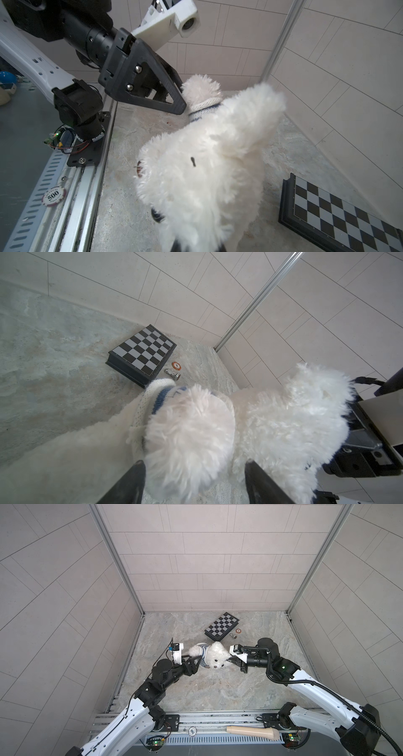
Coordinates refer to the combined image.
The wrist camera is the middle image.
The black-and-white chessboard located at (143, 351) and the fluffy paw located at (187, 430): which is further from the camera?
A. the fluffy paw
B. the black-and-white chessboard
B.
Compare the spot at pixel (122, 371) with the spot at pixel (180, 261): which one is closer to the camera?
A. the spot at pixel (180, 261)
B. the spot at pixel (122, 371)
B.
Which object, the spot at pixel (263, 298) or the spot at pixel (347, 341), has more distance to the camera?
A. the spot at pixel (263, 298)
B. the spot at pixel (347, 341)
A.
